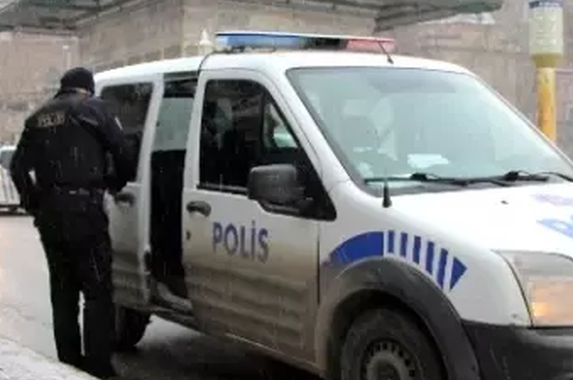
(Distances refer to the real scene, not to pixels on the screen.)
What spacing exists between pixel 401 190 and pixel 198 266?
1460mm

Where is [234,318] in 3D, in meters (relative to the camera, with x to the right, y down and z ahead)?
(-0.28, 0.69, 5.28)

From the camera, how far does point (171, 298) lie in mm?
5937

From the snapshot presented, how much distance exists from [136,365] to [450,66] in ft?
9.29

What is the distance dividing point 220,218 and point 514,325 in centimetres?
195

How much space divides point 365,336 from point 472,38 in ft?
197

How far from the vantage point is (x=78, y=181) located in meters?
5.53

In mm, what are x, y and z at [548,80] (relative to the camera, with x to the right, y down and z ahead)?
(4480, -1880, 16830)

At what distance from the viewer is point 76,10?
1183 inches

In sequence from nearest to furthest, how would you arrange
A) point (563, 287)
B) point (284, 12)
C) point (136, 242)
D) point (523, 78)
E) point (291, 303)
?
1. point (563, 287)
2. point (291, 303)
3. point (136, 242)
4. point (284, 12)
5. point (523, 78)

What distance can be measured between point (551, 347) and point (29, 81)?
56829 millimetres

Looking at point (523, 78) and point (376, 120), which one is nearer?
point (376, 120)

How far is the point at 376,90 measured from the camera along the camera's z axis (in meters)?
5.29

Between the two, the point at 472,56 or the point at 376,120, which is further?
the point at 472,56

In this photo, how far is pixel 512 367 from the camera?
3.88 metres

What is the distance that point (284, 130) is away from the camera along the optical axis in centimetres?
503

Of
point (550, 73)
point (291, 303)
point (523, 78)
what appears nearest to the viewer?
point (291, 303)

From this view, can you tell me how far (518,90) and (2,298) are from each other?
51.3 metres

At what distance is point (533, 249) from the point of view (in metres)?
3.98

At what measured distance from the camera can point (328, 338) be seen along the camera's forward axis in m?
4.64

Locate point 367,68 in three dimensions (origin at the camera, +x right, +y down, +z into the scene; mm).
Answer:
(451, -677, 5459)

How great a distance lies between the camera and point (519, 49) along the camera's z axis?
203 ft

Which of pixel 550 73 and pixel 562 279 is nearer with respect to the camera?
pixel 562 279
